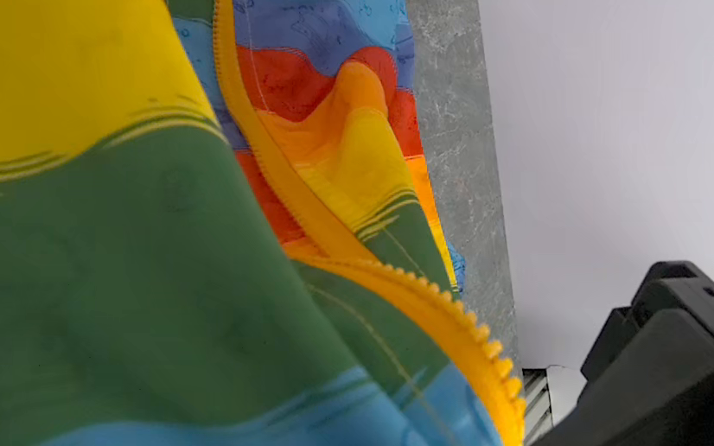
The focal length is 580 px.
[request] How far away from the viewer does point (443, 94) sit, in centimeters? No need to be exact.
[reply] The z-distance from the camera to point (443, 94) is 60 cm.
[request] How far away from the viewer does point (615, 91) sit, in centimeters? No need to be exact.
[reply] The z-distance from the camera to point (615, 91) is 65 cm.
[request] How far away from the viewer does point (479, 98) sit, in centimeters? No need to be exact.
[reply] The z-distance from the camera to point (479, 98) is 66 cm.
[request] How far away from the viewer does point (449, 216) sit, in centimeters? No need to be exact.
[reply] The z-distance from the camera to point (449, 216) is 58 cm.
[request] How far away from the viewer does point (672, 271) sit, in centimeters? No need to be exact.
[reply] The z-distance from the camera to point (672, 271) is 14 cm.
[request] How far away from the viewer does point (538, 69) sit, in centimeters? No need to be exact.
[reply] The z-distance from the camera to point (538, 69) is 69 cm.
